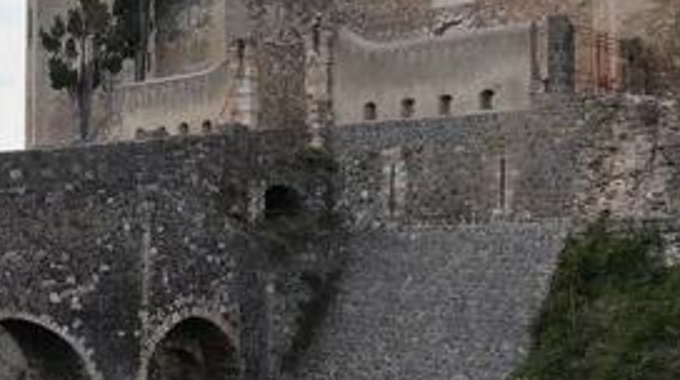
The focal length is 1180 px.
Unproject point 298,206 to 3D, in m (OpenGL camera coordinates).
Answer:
(-0.80, -0.31, -22.66)

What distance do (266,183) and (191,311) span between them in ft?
9.82

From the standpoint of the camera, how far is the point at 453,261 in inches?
811

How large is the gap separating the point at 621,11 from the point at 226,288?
9.23 meters

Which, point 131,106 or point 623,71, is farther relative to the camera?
point 131,106

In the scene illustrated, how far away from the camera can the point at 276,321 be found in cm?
2177

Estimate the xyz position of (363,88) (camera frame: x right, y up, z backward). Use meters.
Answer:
(0.48, 2.09, -24.44)

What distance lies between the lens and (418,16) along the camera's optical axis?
31513mm

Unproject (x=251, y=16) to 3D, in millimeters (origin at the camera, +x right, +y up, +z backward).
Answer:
(-2434, 4741, -32161)

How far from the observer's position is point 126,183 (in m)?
19.3

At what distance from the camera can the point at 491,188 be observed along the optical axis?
2049 centimetres

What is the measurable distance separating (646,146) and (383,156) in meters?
5.13

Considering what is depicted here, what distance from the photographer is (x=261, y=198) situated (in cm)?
2173

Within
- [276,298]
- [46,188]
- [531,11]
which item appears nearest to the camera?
[46,188]

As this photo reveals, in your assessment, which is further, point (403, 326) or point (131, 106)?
point (131, 106)

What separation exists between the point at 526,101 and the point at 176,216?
6920 millimetres

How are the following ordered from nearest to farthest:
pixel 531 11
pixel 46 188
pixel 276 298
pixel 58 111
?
pixel 46 188 → pixel 276 298 → pixel 531 11 → pixel 58 111

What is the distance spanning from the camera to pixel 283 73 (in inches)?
1053

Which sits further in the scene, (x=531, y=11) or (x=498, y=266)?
(x=531, y=11)

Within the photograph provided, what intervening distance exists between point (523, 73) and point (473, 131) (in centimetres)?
206

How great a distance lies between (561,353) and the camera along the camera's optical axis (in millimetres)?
17978

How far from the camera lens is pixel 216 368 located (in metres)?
21.4

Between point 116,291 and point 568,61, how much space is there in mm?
8829
